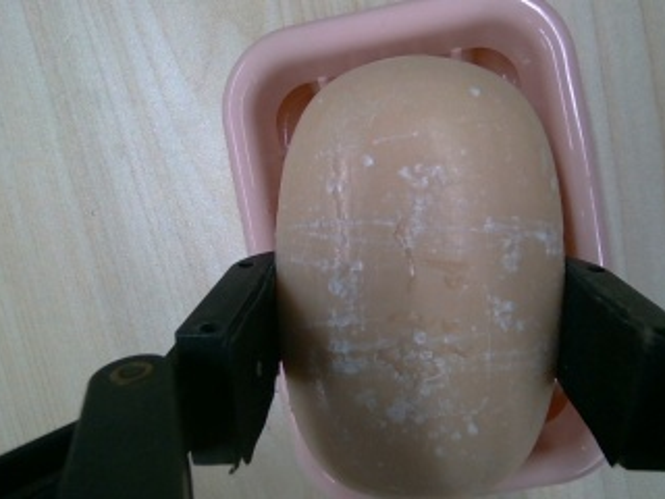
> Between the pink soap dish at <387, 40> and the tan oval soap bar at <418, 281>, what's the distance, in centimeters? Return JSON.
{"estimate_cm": 6.1}
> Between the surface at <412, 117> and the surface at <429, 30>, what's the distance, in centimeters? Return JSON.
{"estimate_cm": 4.0}
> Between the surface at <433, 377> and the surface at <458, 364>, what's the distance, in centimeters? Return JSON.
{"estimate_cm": 0.5}
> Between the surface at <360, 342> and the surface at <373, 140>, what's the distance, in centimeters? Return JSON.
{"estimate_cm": 3.4}
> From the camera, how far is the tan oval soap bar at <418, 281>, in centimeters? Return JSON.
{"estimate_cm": 7.3}
